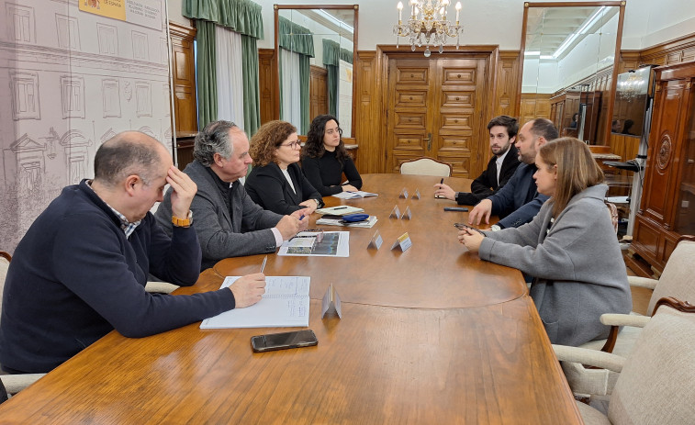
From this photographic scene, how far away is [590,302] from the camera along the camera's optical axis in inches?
74.2

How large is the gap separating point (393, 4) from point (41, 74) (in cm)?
527

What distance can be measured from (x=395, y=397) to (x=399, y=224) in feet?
5.77

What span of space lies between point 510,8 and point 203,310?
21.3 feet

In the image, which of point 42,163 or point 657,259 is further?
point 657,259

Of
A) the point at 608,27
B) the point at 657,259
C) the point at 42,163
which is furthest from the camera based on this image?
the point at 608,27

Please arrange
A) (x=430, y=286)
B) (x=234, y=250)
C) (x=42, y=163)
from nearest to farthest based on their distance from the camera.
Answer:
(x=430, y=286), (x=234, y=250), (x=42, y=163)

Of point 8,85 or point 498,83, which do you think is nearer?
point 8,85

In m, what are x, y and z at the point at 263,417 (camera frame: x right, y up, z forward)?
(-0.16, -0.39, 0.96)

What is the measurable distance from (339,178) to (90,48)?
2127mm

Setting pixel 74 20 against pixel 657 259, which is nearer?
pixel 74 20

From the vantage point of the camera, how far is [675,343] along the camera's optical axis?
115cm

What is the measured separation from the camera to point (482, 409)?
3.27ft

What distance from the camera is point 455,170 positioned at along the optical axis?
7.15 meters

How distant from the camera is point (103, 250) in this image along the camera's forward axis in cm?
125

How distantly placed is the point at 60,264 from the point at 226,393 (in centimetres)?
55

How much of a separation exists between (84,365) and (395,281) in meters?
0.99

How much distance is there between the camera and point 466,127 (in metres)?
7.05

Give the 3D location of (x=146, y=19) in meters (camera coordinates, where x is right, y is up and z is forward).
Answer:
(-1.40, 1.35, 3.55)

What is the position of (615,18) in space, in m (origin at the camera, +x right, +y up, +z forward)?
(3.29, 2.38, 6.24)

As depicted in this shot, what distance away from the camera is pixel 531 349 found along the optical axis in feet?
4.17

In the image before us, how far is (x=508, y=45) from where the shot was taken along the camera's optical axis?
669 cm

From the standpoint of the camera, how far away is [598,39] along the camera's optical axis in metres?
6.34
